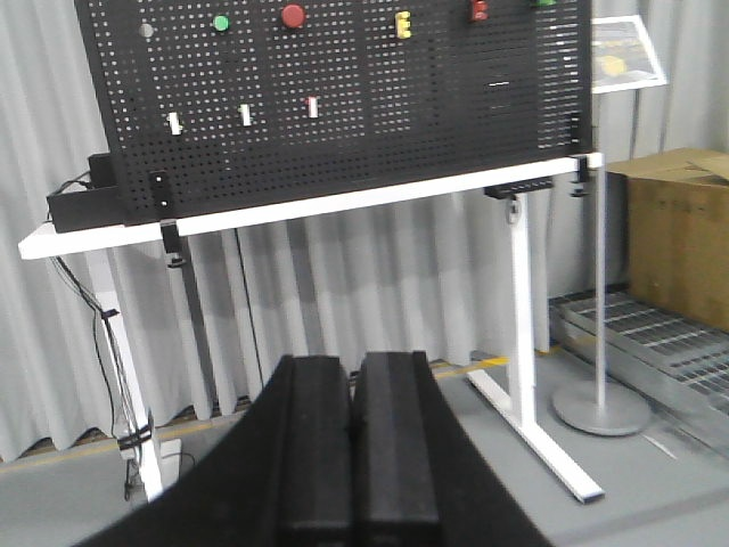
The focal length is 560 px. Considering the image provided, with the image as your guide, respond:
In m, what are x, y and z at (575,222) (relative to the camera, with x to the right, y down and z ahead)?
(0.887, -0.107, 2.257)

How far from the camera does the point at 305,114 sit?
108.2 centimetres

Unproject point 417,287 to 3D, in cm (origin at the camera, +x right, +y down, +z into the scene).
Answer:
(22.9, 13.5, 199.1)

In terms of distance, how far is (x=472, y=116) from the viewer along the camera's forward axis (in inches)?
45.89

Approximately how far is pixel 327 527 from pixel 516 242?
1507 millimetres

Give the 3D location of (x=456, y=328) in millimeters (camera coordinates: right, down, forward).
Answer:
(376, 287, 2050)

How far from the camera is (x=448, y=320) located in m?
2.052

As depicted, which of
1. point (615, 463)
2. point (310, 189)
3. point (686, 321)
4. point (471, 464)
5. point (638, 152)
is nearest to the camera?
point (471, 464)

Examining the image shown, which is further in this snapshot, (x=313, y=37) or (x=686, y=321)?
(x=686, y=321)

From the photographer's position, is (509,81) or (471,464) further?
(509,81)

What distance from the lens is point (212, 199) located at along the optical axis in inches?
42.58

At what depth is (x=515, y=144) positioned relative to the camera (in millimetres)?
1205

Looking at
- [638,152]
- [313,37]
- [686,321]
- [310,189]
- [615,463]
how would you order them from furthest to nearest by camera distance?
1. [638,152]
2. [686,321]
3. [615,463]
4. [310,189]
5. [313,37]

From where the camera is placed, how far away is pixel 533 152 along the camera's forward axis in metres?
1.221

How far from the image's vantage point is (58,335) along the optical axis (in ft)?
5.920

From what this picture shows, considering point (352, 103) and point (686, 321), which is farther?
point (686, 321)

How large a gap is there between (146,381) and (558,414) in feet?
4.281

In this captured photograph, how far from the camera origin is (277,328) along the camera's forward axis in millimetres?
1905

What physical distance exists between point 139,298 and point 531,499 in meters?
1.273

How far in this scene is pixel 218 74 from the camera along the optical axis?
1029 mm

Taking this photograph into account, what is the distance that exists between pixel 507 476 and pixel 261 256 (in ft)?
3.171

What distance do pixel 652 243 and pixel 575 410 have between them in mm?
638

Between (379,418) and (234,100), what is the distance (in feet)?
3.358
